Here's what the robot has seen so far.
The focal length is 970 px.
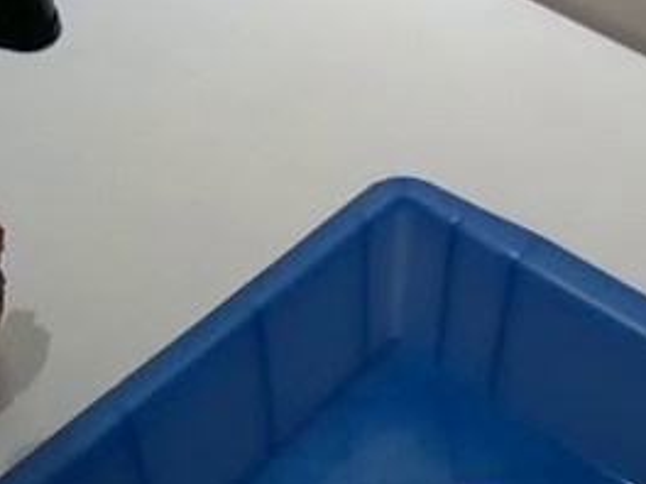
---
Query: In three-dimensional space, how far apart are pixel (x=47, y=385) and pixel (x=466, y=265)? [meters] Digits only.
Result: 0.157
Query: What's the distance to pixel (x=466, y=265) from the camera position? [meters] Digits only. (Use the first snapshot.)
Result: 0.303
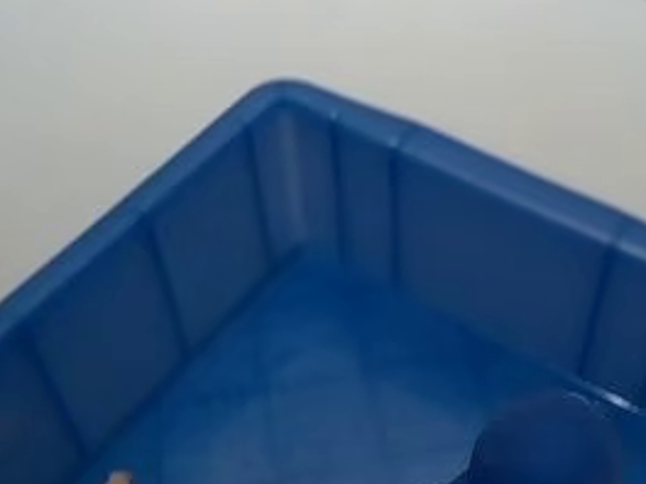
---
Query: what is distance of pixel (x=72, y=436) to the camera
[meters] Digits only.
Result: 0.303
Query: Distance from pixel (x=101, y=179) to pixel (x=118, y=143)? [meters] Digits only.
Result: 0.022
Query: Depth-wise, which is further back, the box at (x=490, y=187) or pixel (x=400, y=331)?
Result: pixel (x=400, y=331)
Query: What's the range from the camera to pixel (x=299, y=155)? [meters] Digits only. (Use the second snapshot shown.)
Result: 0.334
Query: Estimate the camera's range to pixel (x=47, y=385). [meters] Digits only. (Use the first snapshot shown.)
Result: 0.354
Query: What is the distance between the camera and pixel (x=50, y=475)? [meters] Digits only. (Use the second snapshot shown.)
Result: 0.302
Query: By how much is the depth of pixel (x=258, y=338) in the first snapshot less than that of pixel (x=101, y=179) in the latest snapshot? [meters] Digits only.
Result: 0.125
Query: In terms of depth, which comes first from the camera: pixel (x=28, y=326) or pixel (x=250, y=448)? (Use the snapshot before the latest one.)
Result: pixel (x=250, y=448)
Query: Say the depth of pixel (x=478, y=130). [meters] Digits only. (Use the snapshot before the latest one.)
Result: 0.445
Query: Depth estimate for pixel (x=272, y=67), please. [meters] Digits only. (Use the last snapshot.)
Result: 0.450
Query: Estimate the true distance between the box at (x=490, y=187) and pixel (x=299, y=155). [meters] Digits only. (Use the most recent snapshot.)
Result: 0.074
